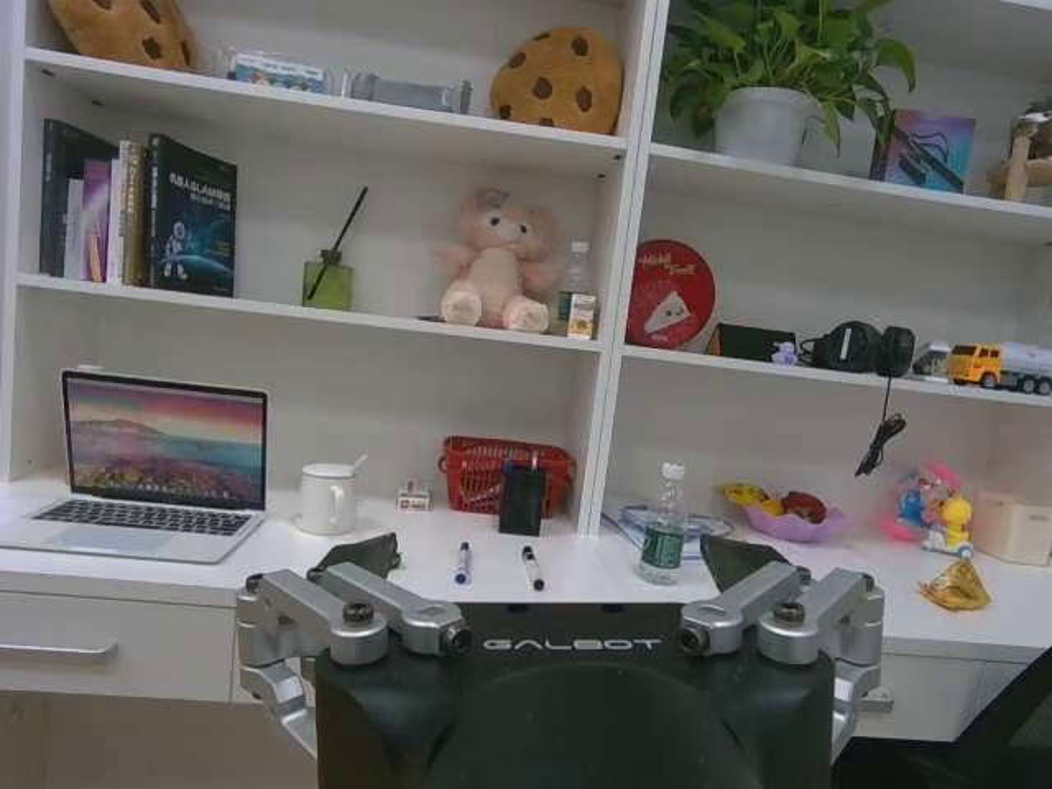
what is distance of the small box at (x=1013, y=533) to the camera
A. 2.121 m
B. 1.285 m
B
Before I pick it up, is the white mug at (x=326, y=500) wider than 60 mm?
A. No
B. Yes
B
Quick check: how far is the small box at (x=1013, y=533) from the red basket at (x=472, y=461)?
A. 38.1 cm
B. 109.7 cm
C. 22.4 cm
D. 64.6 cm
B
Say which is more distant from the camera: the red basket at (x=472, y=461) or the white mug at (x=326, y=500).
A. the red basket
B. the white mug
A
